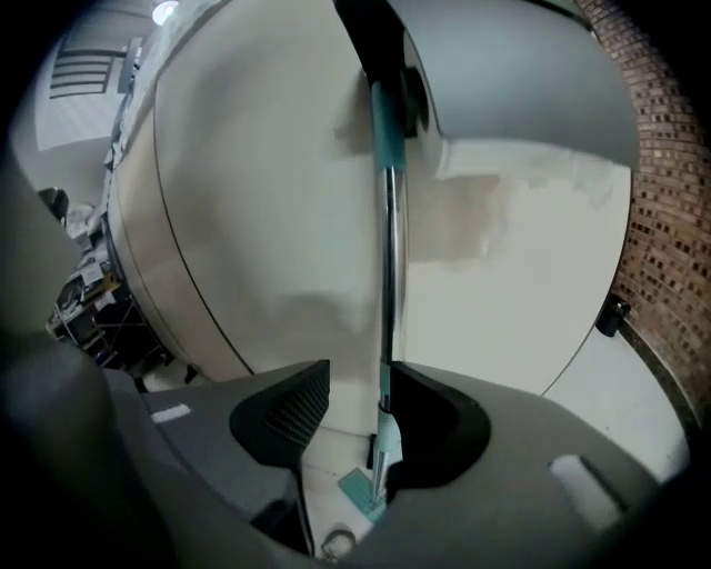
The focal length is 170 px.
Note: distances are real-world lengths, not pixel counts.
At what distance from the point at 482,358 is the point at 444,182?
296mm

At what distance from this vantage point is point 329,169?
0.538 ft

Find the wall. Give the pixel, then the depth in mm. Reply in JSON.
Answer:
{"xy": [257, 223], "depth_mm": 217}

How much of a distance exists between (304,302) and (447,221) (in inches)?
9.24

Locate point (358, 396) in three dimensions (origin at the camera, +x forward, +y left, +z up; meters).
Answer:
(0.396, -0.003, -0.305)

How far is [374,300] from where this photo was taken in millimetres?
236

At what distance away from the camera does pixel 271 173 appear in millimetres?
178

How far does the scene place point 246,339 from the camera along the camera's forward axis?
0.390m

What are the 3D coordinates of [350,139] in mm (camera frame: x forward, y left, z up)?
(144, 7, 148)

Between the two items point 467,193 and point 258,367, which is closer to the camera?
point 467,193

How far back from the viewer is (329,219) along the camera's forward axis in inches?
7.61

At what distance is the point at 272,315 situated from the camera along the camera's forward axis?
30.8 centimetres

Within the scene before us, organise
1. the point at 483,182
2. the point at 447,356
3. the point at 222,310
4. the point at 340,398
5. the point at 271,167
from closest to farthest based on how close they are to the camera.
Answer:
the point at 483,182
the point at 271,167
the point at 447,356
the point at 222,310
the point at 340,398

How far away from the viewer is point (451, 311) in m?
0.217

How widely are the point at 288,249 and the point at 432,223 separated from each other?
0.191 meters

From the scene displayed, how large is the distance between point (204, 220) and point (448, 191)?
1.267ft

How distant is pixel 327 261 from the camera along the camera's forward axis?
0.729 ft

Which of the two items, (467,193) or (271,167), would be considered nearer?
(467,193)
